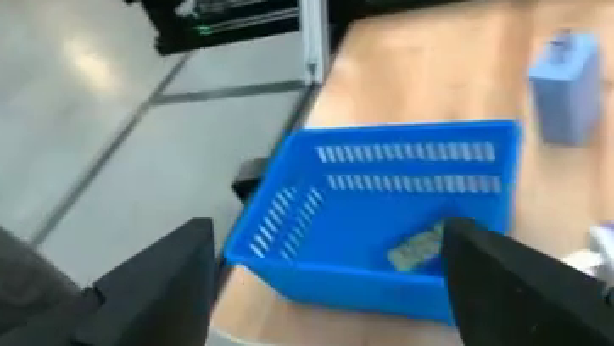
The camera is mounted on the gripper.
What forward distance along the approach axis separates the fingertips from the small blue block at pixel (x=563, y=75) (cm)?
21.9
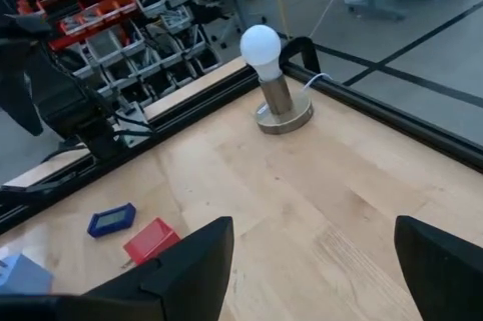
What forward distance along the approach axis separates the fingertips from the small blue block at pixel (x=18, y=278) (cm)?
22.0
